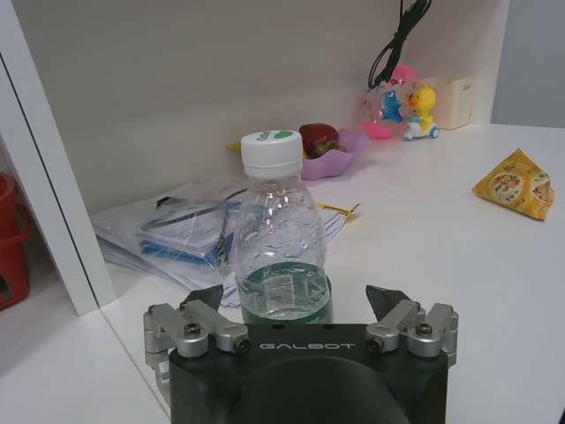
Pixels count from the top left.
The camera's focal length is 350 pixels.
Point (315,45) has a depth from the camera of 75.7 cm.
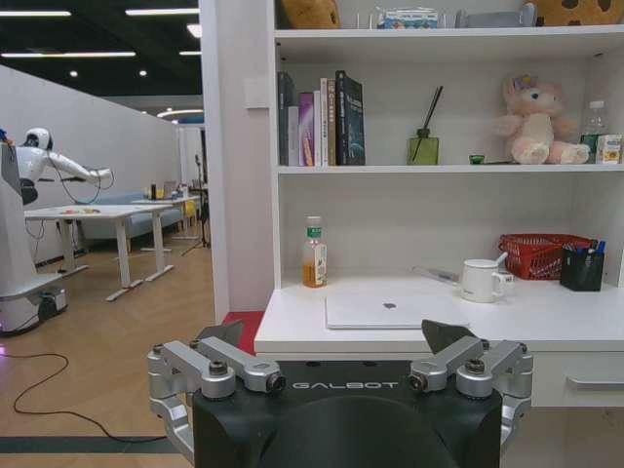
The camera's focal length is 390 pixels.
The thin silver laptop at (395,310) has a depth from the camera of 89.3 cm.
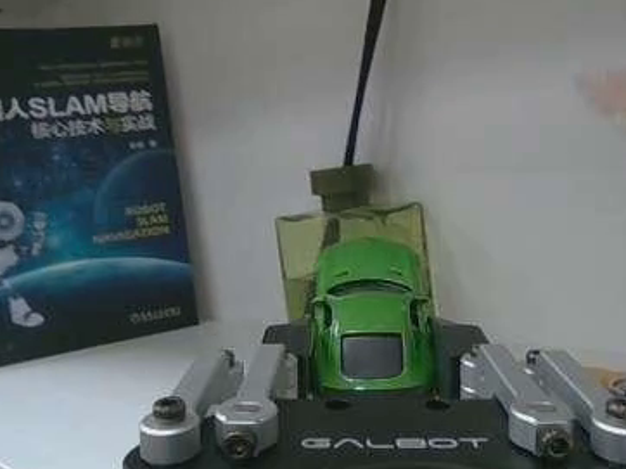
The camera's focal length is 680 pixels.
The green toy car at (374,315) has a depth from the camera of 21.0 cm.
